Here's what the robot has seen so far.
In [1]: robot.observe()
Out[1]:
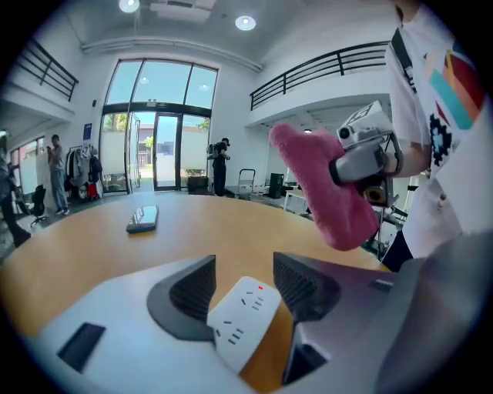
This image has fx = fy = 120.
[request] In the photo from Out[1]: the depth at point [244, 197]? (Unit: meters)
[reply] about 3.45 metres
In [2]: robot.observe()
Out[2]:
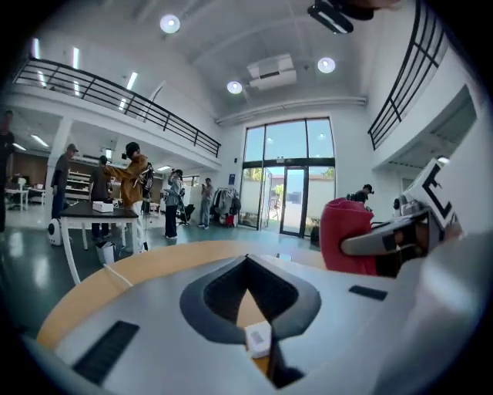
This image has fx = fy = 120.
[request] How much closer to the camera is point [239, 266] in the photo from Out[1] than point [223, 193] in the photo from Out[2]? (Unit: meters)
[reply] 4.37 metres
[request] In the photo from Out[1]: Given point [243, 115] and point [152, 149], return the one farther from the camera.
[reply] point [243, 115]
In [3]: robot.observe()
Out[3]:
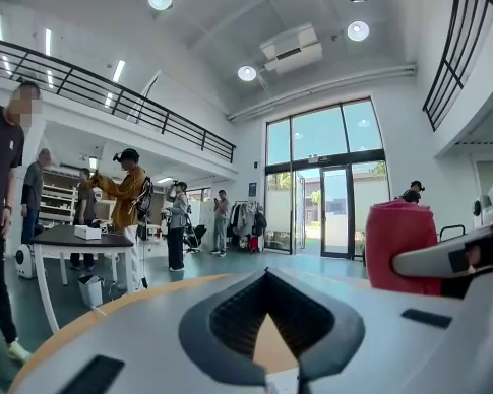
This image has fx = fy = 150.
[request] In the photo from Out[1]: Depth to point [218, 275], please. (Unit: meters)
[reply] about 0.16 metres
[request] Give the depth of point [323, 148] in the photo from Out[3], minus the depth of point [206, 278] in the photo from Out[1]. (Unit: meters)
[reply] 3.88 metres
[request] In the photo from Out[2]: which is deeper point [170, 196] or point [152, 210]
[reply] point [152, 210]
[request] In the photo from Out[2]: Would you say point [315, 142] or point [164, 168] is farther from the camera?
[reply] point [164, 168]
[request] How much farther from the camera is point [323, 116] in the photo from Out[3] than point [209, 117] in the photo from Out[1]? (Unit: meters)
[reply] 0.61 metres
